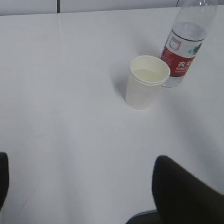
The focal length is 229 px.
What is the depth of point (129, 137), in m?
0.42
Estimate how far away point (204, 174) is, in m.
0.38
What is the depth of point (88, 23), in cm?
65.7
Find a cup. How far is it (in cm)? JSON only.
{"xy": [144, 83], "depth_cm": 40.5}
